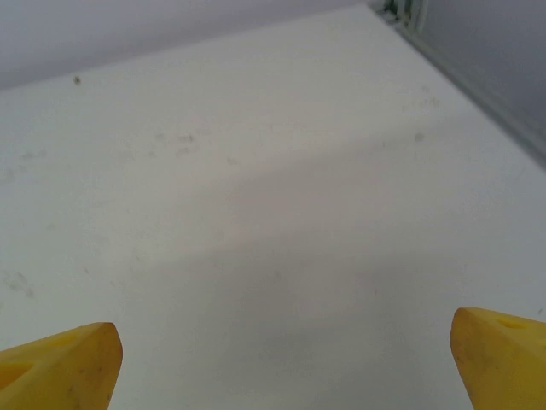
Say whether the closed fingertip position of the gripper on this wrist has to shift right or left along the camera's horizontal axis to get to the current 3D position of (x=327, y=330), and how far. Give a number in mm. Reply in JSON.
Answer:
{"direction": "right", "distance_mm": 26}

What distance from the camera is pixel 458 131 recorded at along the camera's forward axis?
24.5 centimetres

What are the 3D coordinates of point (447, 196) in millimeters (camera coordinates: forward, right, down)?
(210, 109, -5)

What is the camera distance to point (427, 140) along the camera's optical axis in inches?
9.57

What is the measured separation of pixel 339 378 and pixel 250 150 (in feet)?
0.56

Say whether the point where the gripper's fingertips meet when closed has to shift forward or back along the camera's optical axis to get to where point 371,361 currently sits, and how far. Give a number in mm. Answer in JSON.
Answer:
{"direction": "forward", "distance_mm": 64}

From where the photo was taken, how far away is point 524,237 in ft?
0.61

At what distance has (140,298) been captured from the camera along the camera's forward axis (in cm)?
19.3

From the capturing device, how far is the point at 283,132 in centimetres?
26.9

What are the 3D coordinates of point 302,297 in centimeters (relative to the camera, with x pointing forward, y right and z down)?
(18.1, 1.5, 5.1)

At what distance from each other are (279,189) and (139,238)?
9.9 centimetres

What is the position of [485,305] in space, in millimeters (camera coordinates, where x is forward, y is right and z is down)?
(166, 106, 51)

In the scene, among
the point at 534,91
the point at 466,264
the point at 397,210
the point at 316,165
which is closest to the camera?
the point at 466,264

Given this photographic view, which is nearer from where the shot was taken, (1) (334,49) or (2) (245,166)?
(2) (245,166)

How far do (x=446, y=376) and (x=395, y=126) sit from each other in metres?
0.17

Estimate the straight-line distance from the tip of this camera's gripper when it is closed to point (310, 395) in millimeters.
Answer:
79

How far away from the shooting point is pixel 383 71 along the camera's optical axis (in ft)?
1.00

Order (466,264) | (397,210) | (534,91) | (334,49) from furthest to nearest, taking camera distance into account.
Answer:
1. (334,49)
2. (534,91)
3. (397,210)
4. (466,264)

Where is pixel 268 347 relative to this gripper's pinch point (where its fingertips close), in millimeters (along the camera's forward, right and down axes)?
(74, -4, 36)

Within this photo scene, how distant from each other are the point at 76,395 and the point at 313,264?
13.5 cm

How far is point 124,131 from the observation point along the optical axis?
0.30 meters

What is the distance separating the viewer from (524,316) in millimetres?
161

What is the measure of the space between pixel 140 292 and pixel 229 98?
191mm

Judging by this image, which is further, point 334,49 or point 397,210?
point 334,49

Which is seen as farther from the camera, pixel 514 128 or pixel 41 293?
pixel 514 128

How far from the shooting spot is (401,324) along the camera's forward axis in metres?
0.17

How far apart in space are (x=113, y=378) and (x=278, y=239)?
0.416 feet
